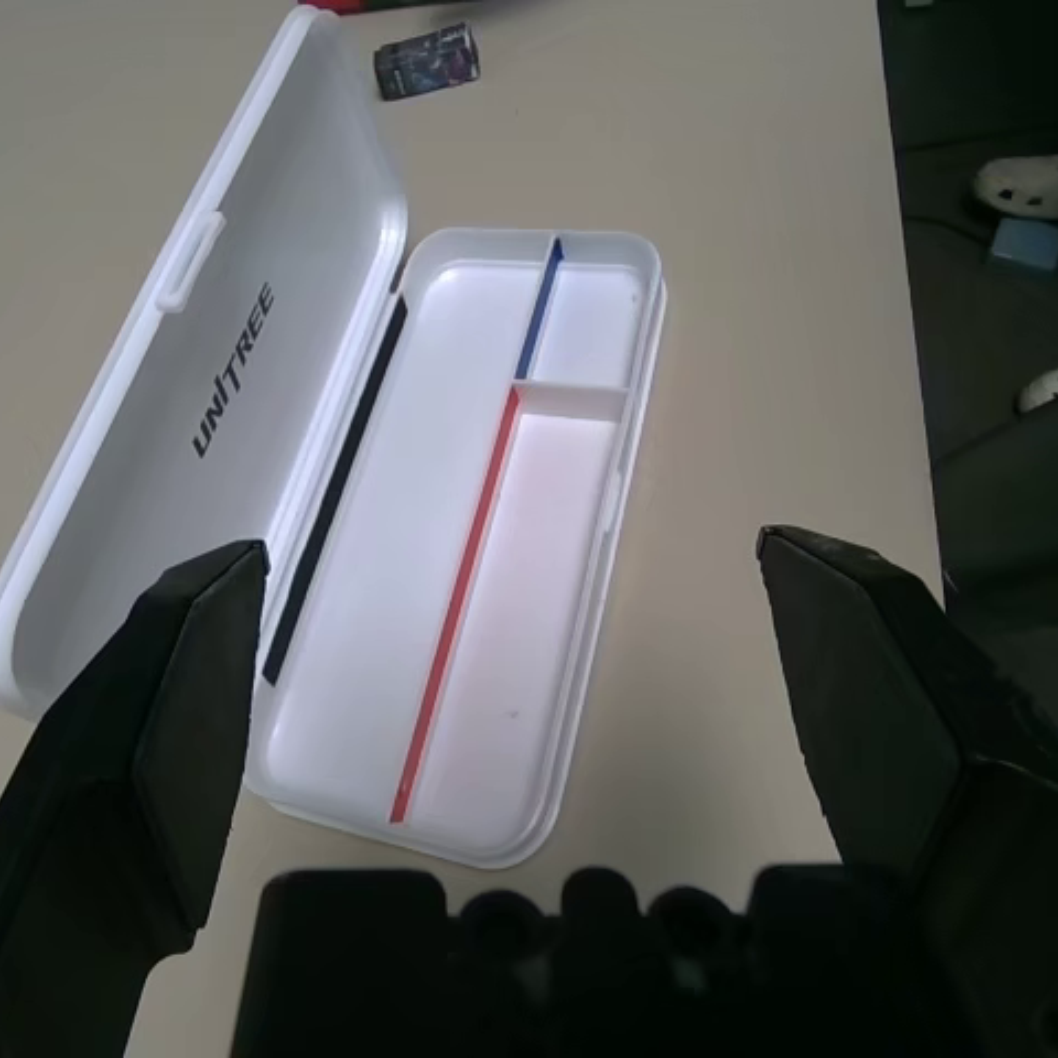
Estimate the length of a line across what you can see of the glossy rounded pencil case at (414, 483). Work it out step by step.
Real size ≈ 14.0 cm
Opposite edges: (120, 336), (609, 581)
Size in pixels = √((609 - 120)² + (581 - 336)²) = 547 px
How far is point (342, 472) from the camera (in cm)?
27.2
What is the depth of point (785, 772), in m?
0.212
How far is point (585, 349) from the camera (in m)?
0.282
